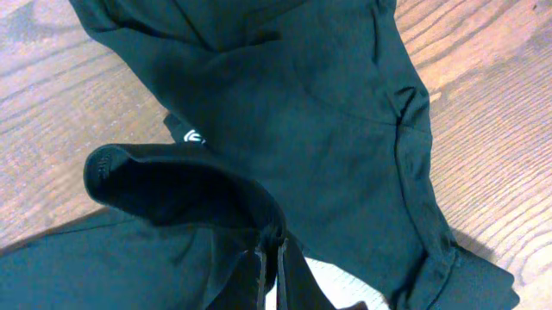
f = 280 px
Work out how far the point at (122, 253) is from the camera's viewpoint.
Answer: 25.0 cm
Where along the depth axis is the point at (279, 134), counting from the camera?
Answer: 23.8 cm
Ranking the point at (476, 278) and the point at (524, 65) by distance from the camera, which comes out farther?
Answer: the point at (524, 65)
